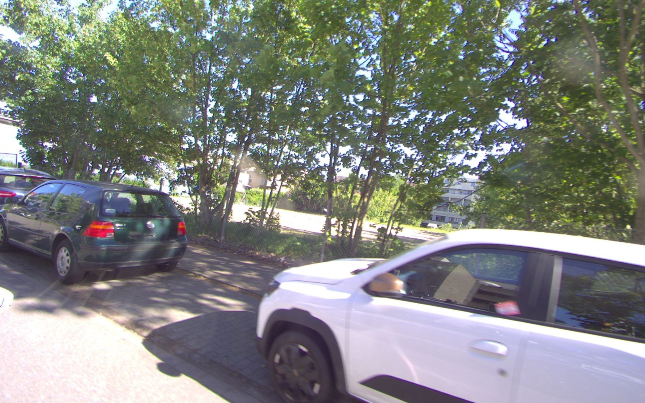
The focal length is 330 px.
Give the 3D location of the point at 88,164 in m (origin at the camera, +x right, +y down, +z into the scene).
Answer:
(-9.89, -1.87, 13.95)

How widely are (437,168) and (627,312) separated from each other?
5719mm

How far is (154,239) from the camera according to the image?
511 cm

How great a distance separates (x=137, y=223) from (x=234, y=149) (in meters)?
7.31

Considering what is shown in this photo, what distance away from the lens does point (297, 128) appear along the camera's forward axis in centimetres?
887

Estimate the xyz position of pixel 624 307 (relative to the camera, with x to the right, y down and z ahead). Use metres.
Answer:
(2.31, 0.72, 2.54)

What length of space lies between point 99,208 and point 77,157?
42.0ft

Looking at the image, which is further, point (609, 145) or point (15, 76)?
point (15, 76)

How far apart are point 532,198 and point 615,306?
5627 millimetres

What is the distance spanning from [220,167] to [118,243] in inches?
255

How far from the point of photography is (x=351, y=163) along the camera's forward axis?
1077 cm

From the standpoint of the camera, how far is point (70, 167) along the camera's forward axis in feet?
50.6

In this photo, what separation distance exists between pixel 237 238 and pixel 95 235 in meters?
4.11

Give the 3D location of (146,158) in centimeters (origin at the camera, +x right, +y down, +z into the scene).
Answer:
(-746, -213, 1398)

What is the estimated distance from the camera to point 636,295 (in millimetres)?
2337

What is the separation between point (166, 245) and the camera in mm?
5141

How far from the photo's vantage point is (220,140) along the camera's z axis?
33.0 ft

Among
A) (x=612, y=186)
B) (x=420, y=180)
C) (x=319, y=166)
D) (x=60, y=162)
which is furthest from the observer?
(x=60, y=162)

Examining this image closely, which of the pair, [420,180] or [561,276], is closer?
[561,276]

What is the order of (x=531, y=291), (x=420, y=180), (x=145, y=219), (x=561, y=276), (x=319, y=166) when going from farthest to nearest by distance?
(x=319, y=166), (x=420, y=180), (x=145, y=219), (x=531, y=291), (x=561, y=276)

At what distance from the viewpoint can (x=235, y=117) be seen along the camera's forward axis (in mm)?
7575

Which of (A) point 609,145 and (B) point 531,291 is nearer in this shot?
(B) point 531,291

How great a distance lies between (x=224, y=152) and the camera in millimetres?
11191
